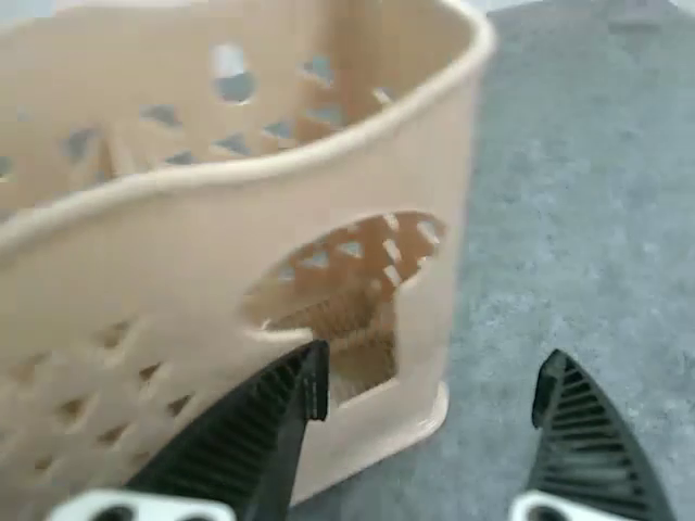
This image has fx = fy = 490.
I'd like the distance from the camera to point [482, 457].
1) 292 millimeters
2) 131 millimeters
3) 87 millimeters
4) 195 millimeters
4)
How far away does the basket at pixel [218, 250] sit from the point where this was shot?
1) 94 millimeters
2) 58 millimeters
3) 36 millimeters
1)
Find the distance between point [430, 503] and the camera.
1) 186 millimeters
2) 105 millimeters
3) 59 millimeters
1)
